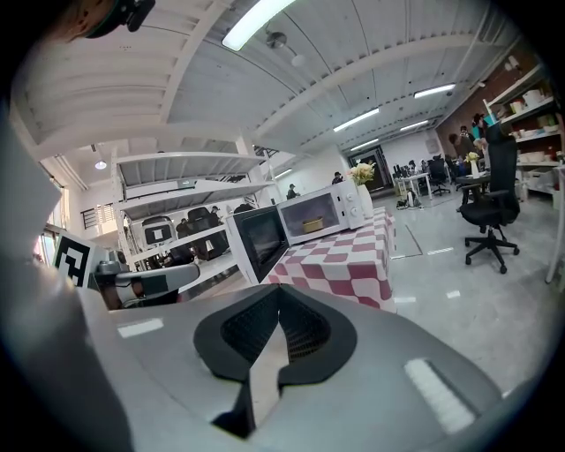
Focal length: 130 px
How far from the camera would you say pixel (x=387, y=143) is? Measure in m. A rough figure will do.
3.90

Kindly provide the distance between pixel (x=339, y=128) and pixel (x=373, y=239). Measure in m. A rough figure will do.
3.44

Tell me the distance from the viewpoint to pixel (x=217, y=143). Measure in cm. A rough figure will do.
293

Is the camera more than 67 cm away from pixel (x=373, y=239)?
no

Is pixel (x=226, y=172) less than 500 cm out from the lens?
yes

